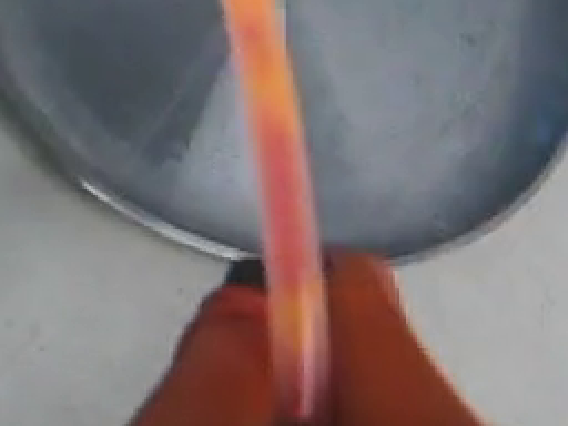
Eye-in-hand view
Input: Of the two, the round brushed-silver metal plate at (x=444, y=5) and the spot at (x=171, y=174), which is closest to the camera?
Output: the spot at (x=171, y=174)
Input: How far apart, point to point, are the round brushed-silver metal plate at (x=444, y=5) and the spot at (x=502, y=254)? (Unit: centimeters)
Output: Straight line: 10.7 centimeters.
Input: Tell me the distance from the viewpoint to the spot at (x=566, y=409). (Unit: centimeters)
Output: Depth: 39.9 centimeters.
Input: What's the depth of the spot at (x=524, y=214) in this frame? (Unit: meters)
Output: The spot at (x=524, y=214) sits about 0.424 meters away.
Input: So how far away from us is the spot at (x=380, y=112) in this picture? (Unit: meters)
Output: The camera is 0.417 meters from the spot at (x=380, y=112).
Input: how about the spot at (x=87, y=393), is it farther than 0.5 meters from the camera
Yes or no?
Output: No
